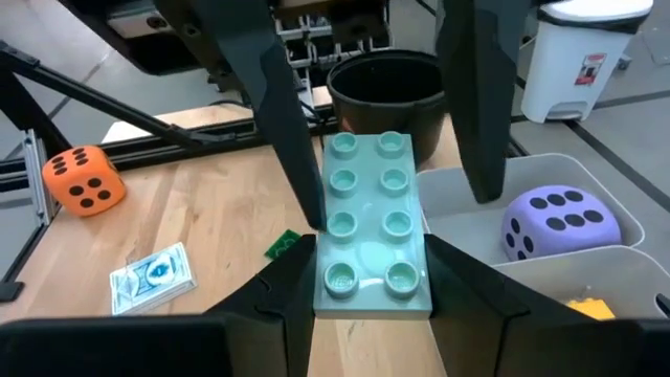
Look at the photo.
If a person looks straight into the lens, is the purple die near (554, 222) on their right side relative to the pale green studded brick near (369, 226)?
No.
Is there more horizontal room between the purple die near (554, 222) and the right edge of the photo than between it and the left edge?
No.
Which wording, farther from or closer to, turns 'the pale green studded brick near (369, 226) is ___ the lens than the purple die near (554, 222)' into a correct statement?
Closer to.
